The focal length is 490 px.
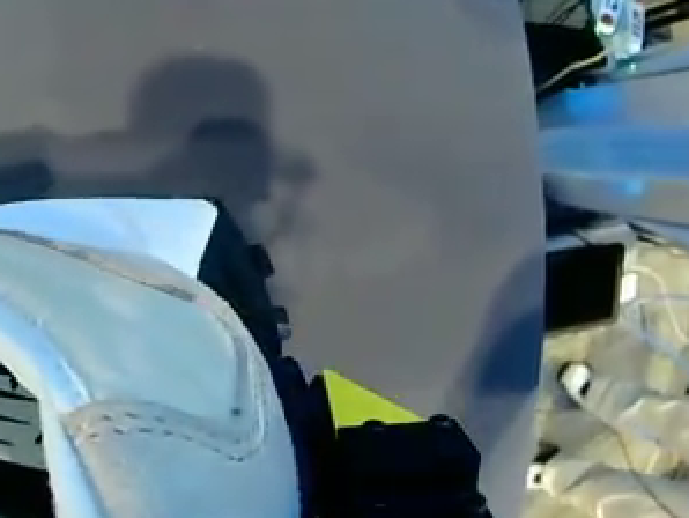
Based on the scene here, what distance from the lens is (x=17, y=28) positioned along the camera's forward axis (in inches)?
12.38

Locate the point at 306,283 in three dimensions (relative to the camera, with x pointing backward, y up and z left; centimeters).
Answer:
(-42.2, -2.1, 3.3)

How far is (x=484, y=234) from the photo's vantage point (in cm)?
45.7

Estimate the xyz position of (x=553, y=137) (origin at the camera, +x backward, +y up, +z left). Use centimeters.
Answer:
(-82.5, 20.9, -39.1)

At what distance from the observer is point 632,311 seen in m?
1.56

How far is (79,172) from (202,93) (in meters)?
0.12

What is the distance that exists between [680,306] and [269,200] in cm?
191.7

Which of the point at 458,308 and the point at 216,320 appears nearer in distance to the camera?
the point at 216,320

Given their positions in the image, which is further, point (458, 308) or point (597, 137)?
point (597, 137)

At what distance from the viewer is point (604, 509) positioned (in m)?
1.09

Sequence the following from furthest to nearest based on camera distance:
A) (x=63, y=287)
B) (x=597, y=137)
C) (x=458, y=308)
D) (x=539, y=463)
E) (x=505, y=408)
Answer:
(x=539, y=463), (x=597, y=137), (x=505, y=408), (x=458, y=308), (x=63, y=287)

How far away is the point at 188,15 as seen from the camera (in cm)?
35.2

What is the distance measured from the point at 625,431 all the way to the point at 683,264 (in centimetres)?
81.1

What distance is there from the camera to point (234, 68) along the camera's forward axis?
371mm

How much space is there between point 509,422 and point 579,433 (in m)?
1.13

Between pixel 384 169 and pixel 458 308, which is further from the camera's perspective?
pixel 458 308

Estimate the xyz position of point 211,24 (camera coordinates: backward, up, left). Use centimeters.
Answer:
(-35.9, 19.2, 10.7)

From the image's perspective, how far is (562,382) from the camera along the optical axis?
1498 mm

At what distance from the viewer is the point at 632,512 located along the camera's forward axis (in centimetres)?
97.9

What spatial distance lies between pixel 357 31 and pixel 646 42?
0.97 meters

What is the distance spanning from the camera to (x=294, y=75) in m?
0.39

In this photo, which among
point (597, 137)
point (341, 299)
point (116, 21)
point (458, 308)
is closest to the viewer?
point (116, 21)

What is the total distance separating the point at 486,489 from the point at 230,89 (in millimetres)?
520
